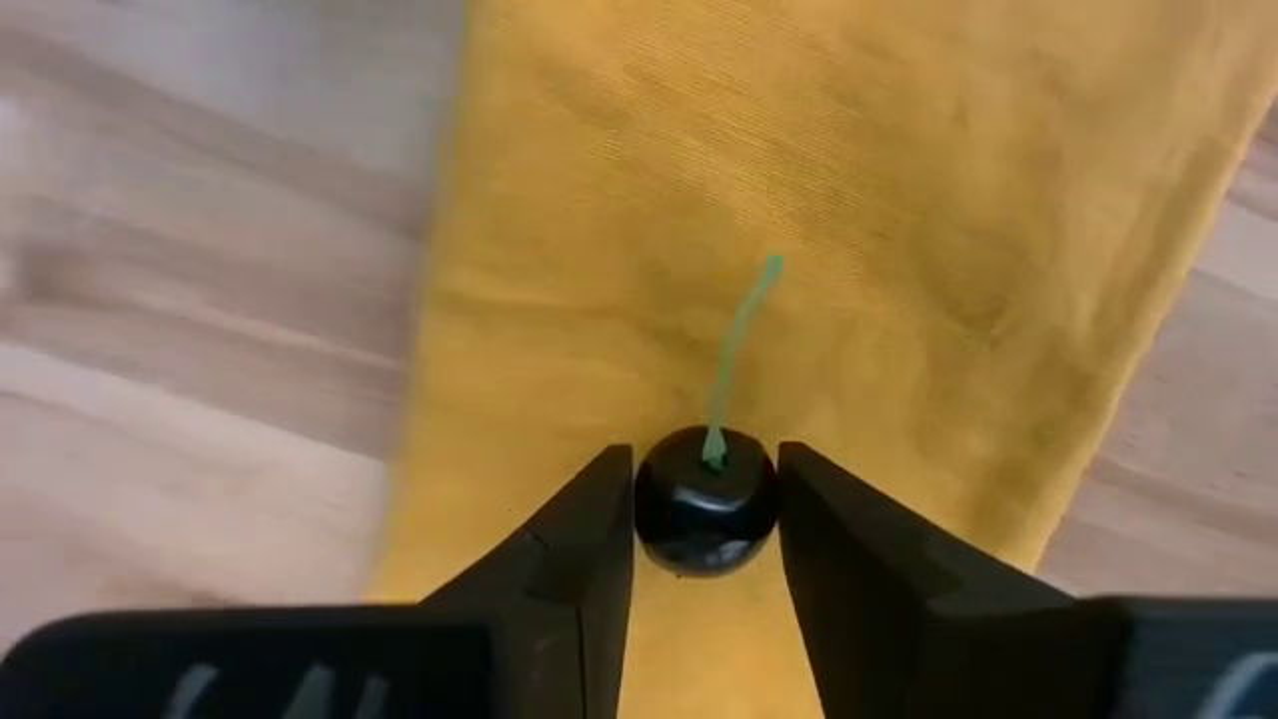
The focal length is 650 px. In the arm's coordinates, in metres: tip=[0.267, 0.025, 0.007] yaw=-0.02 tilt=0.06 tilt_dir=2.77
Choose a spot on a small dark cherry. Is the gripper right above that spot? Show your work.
Small dark cherry: pixel (703, 506)
Going straight down, the gripper lands at: (714, 472)
Gap right in the picture ~ -0.002 m
Gap up in the picture ~ -0.001 m
Picture right, in the arm's axes = (cos(yaw), sin(yaw)) = (cos(-0.02), sin(-0.02)) = (1.000, -0.020)
Picture up, in the arm's axes = (-sin(yaw), cos(yaw)) = (0.020, 1.000)
Move = gap right * picture right + gap up * picture up = -0.002 * (1.000, -0.020) + (-0.001) * (0.020, 1.000) = (-0.002, -0.001) m
Target = tip + move = (0.267, 0.025) + (-0.002, -0.001) = (0.265, 0.024) m
Length of the move = sqrt((-0.002)**2 + (-0.001)**2) = 0.002 m
Lined up (within 0.02 m)? 0.002 < 0.02, so yes
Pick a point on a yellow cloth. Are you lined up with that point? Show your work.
Yellow cloth: pixel (839, 238)
Going straight down, the gripper lands at: (714, 472)
Gap right in the picture ~ 0.019 m
Gap up in the picture ~ 0.037 m
Picture right, in the arm's axes = (cos(yaw), sin(yaw)) = (cos(-0.02), sin(-0.02)) = (1.000, -0.020)
Picture up, in the arm's axes = (-sin(yaw), cos(yaw)) = (0.020, 1.000)
Move = gap right * picture right + gap up * picture up = 0.019 * (1.000, -0.020) + 0.037 * (0.020, 1.000) = (0.020, 0.037) m
Target = tip + move = (0.267, 0.025) + (0.020, 0.037) = (0.287, 0.062) m
Length of the move = sqrt(0.020**2 + 0.037**2) = 0.042 m
Lined up (within 0.02 m)? 0.042 >= 0.02, so no
